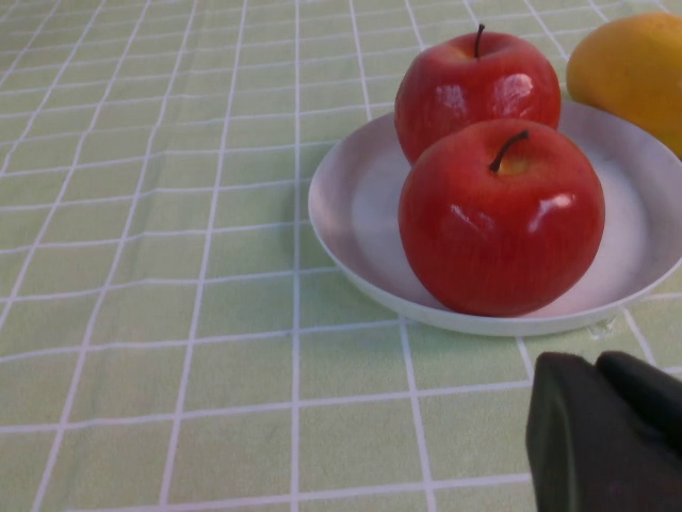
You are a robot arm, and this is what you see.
In the camera image, which way should you move to go from the red apple located at (501, 212) toward the mango located at (623, 69), right or left?
right
If I flick the mango located at (623, 69) sideways toward whichever left-or-right border of the image is closest, does it go left or right?
right
Relative to the red apple located at (501, 212), is steering to the left a move toward or away from it?
away from
If y counts upward from the bottom of the image, does max(y of the mango located at (623, 69), y of the red apple located at (501, 212)) equal the y of the mango located at (623, 69)?
yes
